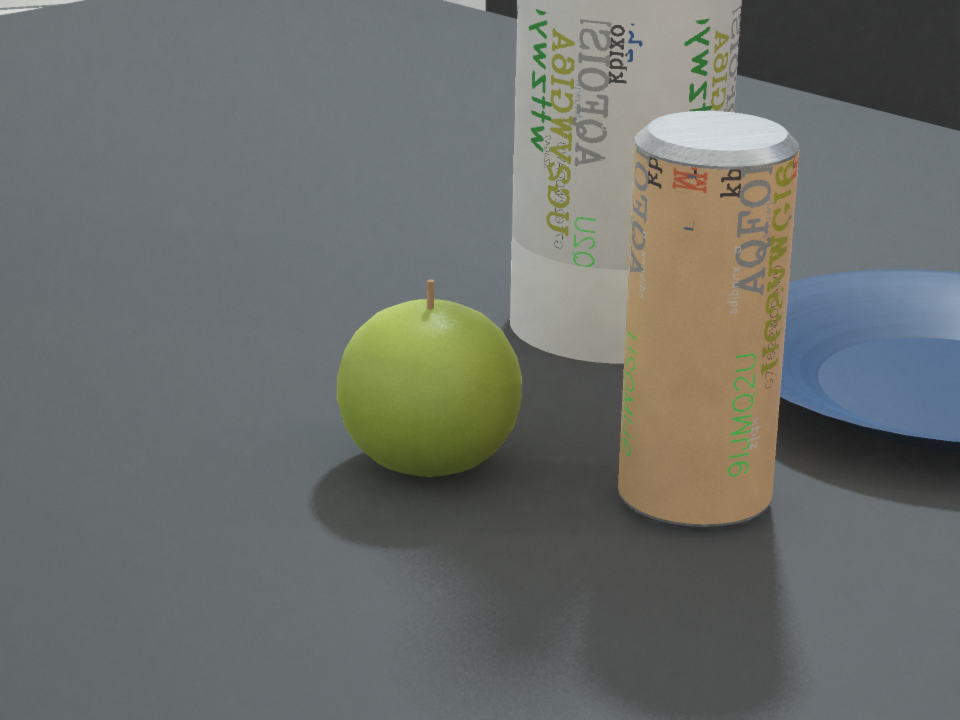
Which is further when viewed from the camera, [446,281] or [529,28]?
[446,281]

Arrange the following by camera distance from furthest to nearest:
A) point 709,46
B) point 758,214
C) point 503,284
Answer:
point 503,284, point 709,46, point 758,214

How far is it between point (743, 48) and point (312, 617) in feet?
3.121

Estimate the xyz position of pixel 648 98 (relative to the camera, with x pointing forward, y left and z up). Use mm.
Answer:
(821, -64, 100)

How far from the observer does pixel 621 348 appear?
86.0 cm

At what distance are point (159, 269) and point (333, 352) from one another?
12.5 cm

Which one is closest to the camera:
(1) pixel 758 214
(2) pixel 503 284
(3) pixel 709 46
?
(1) pixel 758 214

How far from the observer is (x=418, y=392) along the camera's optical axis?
728 mm

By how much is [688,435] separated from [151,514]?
18.4cm

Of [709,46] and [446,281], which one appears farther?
[446,281]

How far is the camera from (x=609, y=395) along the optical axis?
833 millimetres

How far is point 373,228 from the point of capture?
1.011 meters

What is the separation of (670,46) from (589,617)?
0.815ft

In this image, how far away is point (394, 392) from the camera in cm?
73.0

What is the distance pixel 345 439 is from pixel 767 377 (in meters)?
0.167

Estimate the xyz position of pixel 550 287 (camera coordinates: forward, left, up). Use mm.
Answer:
(862, -28, 29)

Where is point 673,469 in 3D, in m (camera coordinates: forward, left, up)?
(0.716, -0.064, -0.036)

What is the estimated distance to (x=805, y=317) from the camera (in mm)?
879

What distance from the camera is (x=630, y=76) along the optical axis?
818 millimetres

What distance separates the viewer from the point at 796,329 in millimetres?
870

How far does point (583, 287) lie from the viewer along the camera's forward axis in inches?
33.61

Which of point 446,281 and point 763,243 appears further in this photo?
point 446,281

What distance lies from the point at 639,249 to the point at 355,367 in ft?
0.360
